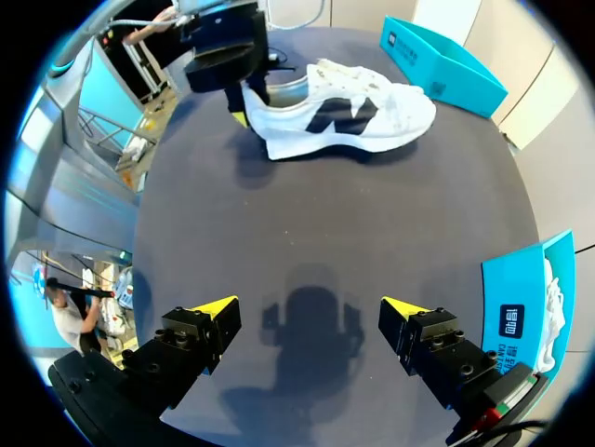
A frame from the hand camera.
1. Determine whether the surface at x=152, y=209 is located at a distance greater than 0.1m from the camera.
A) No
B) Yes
B) Yes
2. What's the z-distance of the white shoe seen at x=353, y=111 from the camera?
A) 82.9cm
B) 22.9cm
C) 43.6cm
B) 22.9cm
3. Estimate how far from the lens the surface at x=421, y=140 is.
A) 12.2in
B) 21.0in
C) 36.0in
A) 12.2in
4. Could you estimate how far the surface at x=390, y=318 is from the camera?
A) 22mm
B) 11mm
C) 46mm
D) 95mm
D) 95mm
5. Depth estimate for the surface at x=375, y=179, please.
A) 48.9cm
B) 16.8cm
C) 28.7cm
C) 28.7cm
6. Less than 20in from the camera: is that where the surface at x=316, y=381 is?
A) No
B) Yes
B) Yes
